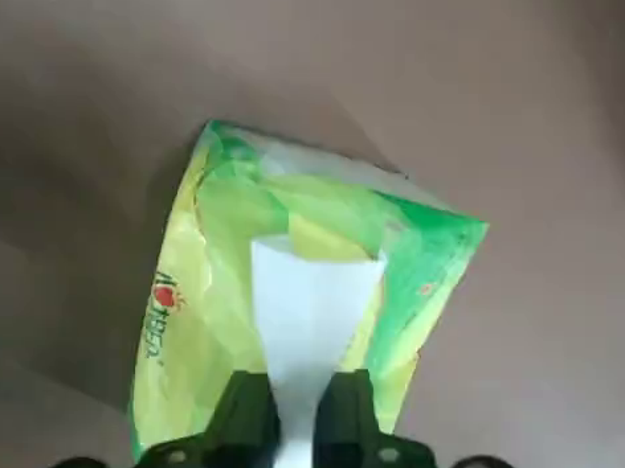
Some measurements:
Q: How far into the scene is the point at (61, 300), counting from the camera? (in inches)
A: 7.6 in
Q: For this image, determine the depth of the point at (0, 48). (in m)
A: 0.159 m
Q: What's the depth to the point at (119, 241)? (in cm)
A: 19.4 cm
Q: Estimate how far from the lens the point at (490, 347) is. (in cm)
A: 29.7 cm
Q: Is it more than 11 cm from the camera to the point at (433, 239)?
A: Yes
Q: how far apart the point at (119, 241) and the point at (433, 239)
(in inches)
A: 4.5 in
